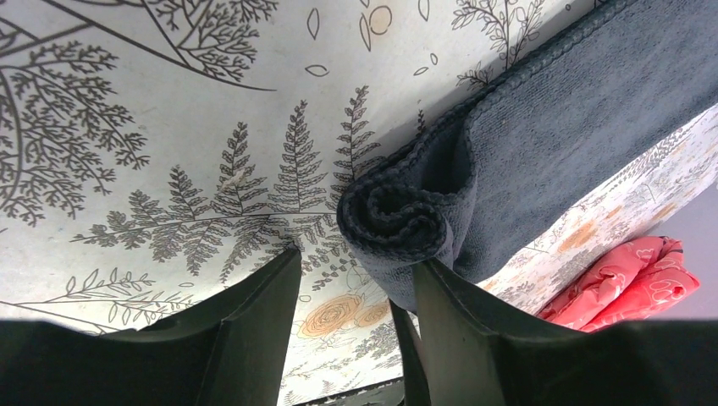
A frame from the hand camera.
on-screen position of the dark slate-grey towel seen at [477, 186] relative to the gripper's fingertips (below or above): Above.
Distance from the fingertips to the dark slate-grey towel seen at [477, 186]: 0.057 m.
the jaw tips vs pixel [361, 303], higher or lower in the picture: Higher.
